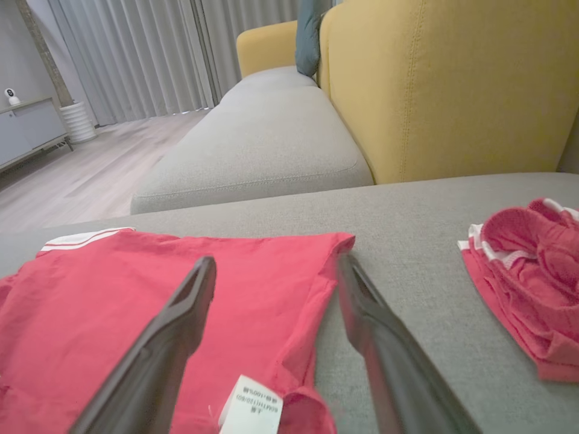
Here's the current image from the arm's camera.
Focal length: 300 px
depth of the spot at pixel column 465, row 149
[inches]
20.8 in
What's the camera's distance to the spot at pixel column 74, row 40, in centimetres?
328.7 cm
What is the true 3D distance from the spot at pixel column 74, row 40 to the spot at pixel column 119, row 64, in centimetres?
53.7 cm
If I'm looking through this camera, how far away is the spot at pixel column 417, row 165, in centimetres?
55.7 cm
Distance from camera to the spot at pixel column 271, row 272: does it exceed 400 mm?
no
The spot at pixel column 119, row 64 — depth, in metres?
3.420 m
